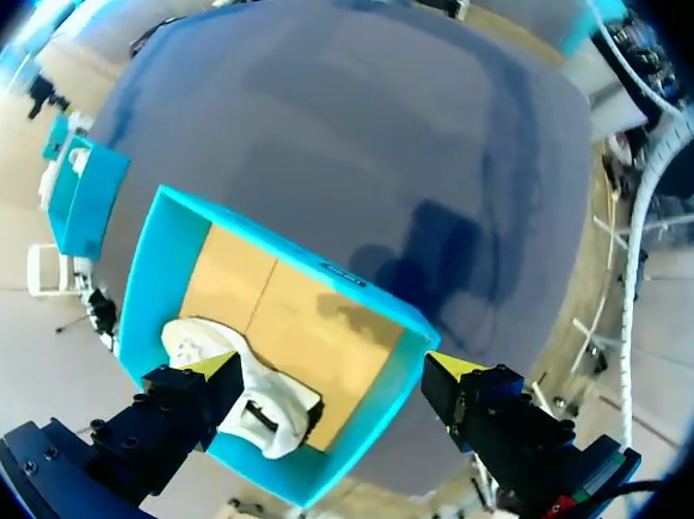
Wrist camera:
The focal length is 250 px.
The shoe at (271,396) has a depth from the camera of 0.283m.
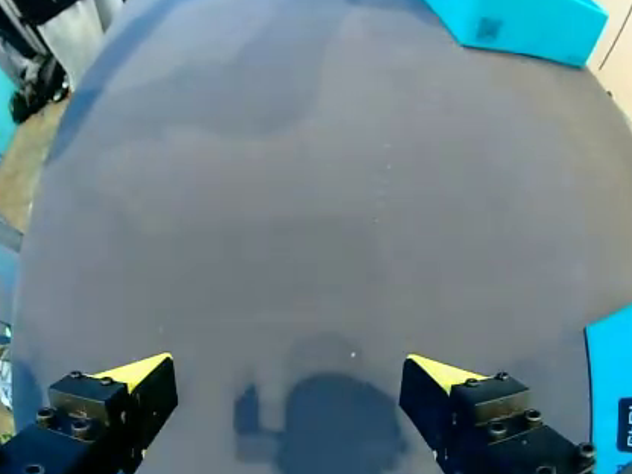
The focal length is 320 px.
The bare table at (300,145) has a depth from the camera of 0.316m.
